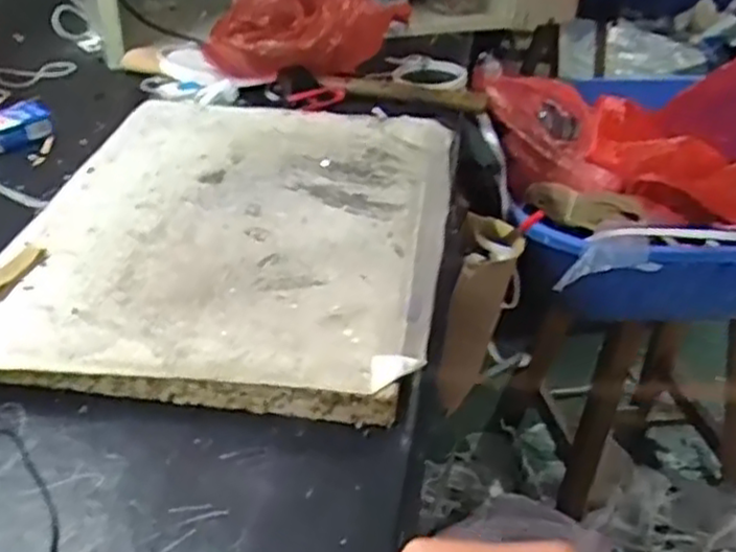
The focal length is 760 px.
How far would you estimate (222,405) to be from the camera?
456 millimetres

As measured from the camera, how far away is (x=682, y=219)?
3.054 ft

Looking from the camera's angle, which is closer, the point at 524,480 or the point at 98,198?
the point at 98,198

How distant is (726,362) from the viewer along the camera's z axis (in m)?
1.421

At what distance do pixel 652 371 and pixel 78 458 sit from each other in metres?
1.245

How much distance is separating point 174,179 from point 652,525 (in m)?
0.941

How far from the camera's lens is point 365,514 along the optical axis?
39.7cm

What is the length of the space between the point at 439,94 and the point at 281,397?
0.512 metres

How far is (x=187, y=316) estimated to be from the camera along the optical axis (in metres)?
0.489

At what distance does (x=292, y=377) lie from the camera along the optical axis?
446mm

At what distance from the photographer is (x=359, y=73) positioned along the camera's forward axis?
3.012 feet

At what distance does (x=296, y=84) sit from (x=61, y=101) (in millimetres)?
264

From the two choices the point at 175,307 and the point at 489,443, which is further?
the point at 489,443

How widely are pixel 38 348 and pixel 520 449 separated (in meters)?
1.065

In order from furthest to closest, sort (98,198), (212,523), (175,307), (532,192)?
1. (532,192)
2. (98,198)
3. (175,307)
4. (212,523)

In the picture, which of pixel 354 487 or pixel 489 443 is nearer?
pixel 354 487

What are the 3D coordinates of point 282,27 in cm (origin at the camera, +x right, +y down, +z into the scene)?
(-10.8, -31.4, 95.4)

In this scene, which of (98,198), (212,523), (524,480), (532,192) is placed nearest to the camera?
(212,523)

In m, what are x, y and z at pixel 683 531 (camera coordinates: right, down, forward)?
(0.485, 0.393, 1.173)

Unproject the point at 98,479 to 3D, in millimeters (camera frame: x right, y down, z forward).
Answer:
(-148, 112, 412)

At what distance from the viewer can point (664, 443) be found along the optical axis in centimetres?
135.8

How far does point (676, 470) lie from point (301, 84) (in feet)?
3.044

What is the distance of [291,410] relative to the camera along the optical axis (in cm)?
45.2
